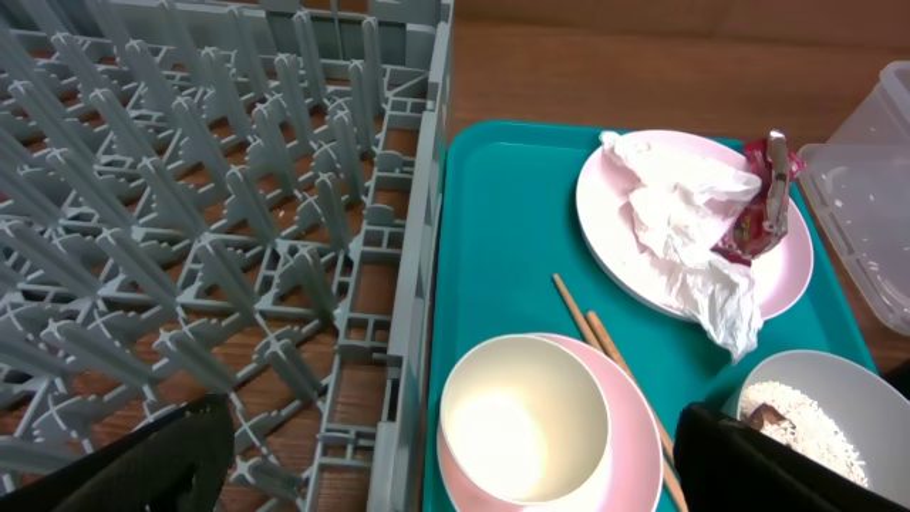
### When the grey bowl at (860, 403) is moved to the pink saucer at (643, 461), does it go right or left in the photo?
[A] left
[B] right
A

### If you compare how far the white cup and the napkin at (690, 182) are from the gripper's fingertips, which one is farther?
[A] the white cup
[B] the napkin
B

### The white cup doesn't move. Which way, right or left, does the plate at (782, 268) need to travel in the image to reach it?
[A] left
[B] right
A

